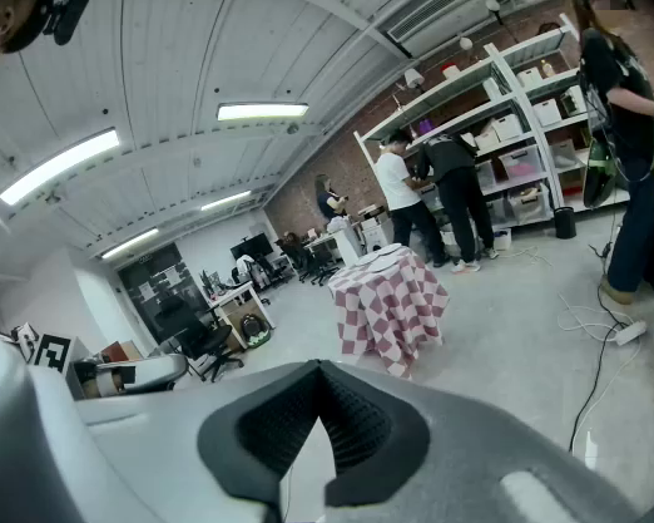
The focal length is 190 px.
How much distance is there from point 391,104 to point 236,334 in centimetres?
400.3

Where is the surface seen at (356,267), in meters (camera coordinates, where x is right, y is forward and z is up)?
(0.176, 1.120, -0.037)

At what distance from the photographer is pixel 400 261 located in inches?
34.20

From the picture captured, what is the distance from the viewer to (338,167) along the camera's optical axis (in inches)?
141.15

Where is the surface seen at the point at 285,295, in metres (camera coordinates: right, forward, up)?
(-0.931, 4.089, -0.749)

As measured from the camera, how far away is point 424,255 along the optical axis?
2260 mm

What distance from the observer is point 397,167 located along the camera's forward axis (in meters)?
1.78

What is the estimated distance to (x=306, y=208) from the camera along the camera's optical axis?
4.75 m

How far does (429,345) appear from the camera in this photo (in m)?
1.10

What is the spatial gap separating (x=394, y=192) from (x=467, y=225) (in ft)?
2.68

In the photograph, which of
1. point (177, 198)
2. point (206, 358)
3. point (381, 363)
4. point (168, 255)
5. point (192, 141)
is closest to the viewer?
point (381, 363)

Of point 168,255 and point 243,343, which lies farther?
point 168,255

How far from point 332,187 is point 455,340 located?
3610mm

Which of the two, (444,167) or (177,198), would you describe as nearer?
(444,167)

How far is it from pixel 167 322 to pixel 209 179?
9.387 feet

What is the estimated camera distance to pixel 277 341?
6.994ft

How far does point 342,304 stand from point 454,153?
1492 millimetres

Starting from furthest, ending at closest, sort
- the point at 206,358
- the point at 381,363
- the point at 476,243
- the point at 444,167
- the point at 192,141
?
the point at 206,358 → the point at 192,141 → the point at 476,243 → the point at 444,167 → the point at 381,363

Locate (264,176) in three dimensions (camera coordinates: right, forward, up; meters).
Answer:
(-1.598, 4.587, 2.236)

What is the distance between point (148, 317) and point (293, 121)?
5815mm

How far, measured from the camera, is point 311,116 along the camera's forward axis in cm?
295.0

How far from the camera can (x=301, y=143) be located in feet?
12.35

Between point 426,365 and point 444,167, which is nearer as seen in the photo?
point 426,365
